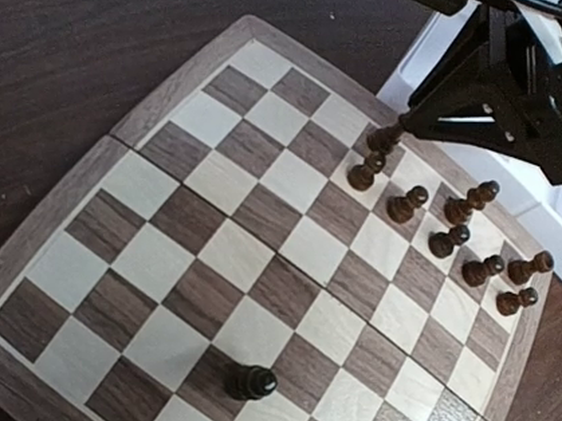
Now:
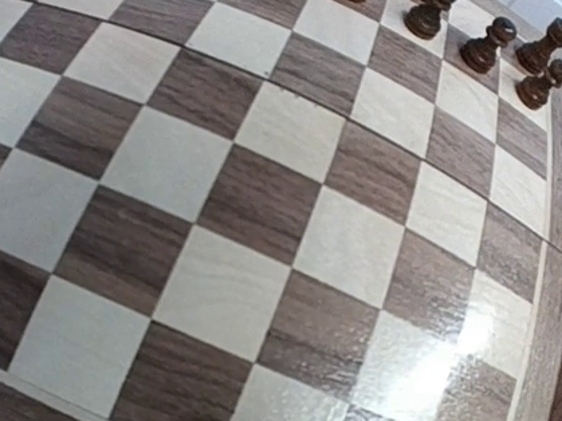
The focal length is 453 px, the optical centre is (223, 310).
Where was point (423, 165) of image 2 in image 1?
[407, 359]
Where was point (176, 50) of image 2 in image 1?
[272, 254]
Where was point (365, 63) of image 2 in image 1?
[390, 279]
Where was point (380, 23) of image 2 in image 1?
[410, 243]
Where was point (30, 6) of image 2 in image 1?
[177, 185]
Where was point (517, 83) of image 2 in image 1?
[498, 295]
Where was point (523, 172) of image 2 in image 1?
[479, 366]
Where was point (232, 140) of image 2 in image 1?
[294, 329]
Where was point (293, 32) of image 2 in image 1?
[349, 250]
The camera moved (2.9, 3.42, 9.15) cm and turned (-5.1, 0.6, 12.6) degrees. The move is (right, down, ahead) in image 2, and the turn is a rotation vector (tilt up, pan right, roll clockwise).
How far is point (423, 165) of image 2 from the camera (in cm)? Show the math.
Match in image 1: (407, 359)
Lens distortion: too large to triangulate
Estimated depth ≈ 14.2 cm
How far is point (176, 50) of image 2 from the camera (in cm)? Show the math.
Match in image 1: (272, 254)
Lens distortion: too large to triangulate
Estimated depth ≈ 13.6 cm
